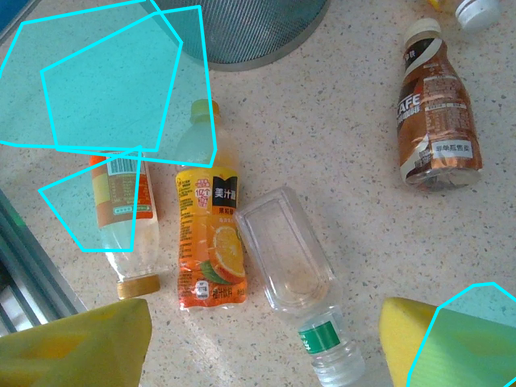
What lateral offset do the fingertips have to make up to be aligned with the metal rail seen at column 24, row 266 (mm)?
left by 298mm

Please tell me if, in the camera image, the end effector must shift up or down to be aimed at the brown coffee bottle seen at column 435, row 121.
up

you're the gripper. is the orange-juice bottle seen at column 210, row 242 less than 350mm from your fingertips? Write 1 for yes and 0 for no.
1

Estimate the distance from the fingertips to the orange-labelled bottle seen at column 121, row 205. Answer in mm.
252mm

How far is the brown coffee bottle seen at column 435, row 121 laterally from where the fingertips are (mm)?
right by 138mm

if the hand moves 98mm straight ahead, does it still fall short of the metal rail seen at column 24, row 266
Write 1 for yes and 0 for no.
1

